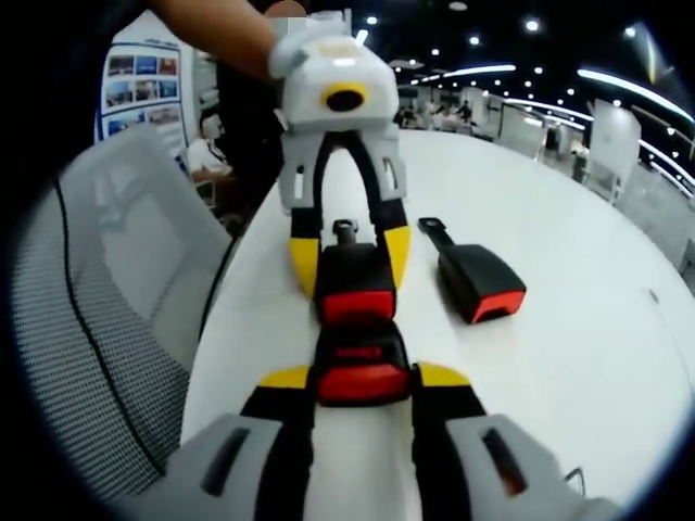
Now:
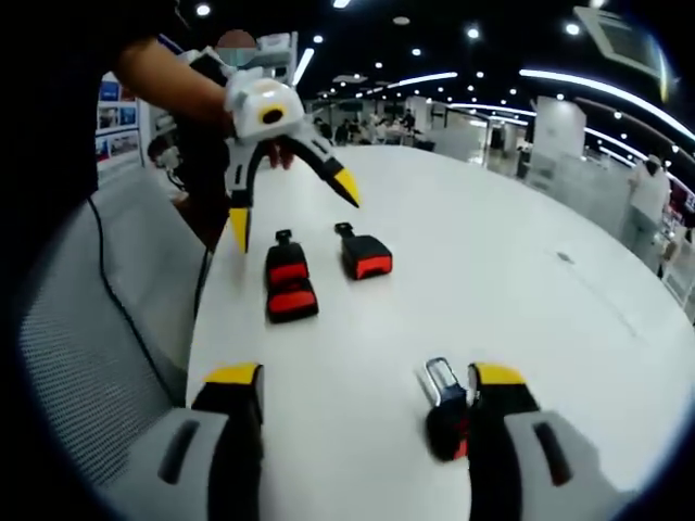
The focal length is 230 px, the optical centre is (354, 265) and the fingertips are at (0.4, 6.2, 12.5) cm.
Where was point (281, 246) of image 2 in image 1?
[342, 246]
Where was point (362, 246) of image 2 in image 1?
[483, 272]
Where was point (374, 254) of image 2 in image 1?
[503, 289]
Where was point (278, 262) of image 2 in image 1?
[344, 282]
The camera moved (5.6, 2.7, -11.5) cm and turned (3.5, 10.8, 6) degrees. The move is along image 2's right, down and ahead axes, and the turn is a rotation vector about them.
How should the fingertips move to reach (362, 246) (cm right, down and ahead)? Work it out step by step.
In image 1: (483, 272)
Lens distortion: too large to triangulate
Depth ≈ 28.5 cm
Right of the camera = (x − centre x) × depth / focal length = (362 − 354) × 28.5 / 230 = 1.0 cm
Down from the camera = (y − centre y) × depth / focal length = (246 − 265) × 28.5 / 230 = -2.4 cm
From the fingertips = (right, down, depth) − fingertips = (1.0, -2.4, 28.5) − (0.4, 6.2, 12.5) = (0.6, -8.6, 16.0) cm
Between the fingers? no
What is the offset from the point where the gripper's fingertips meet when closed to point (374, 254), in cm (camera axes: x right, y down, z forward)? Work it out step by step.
In image 1: (503, 289)
Lens distortion: too large to triangulate
Depth ≈ 26.7 cm
Right of the camera = (x − centre x) × depth / focal length = (374 − 354) × 26.7 / 230 = 2.3 cm
Down from the camera = (y − centre y) × depth / focal length = (254 − 265) × 26.7 / 230 = -1.3 cm
From the fingertips = (right, down, depth) − fingertips = (2.3, -1.3, 26.7) − (0.4, 6.2, 12.5) = (1.9, -7.5, 14.2) cm
Between the fingers? no
